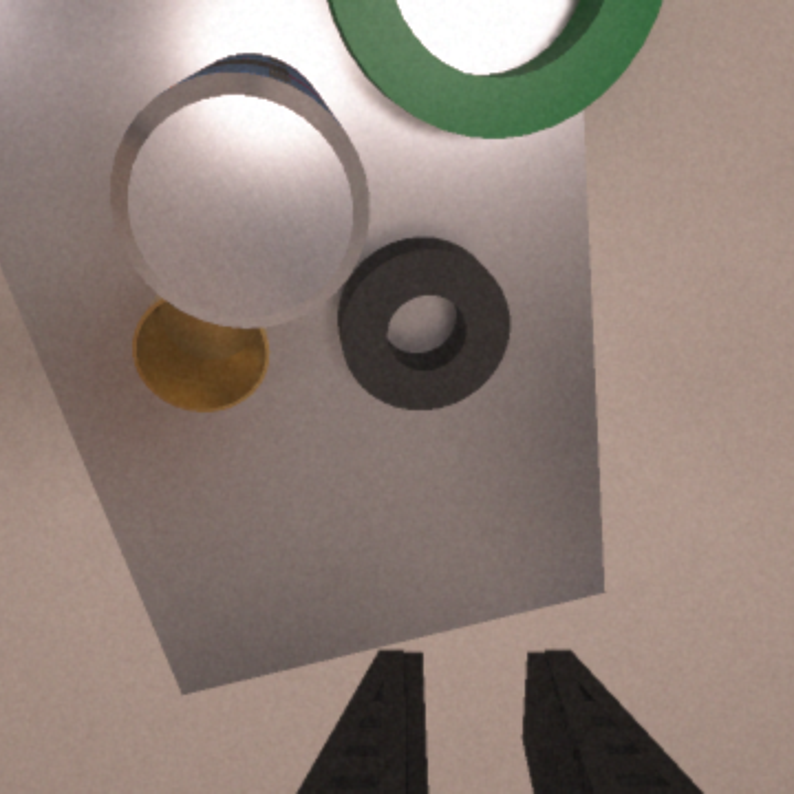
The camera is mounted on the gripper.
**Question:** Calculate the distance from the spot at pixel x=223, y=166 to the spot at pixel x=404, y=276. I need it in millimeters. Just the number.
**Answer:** 141

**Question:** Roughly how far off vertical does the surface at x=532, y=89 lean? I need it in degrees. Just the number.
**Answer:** 90

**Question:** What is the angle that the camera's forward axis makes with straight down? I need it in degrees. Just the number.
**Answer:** 27

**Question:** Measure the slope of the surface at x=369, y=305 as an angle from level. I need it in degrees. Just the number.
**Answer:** 0

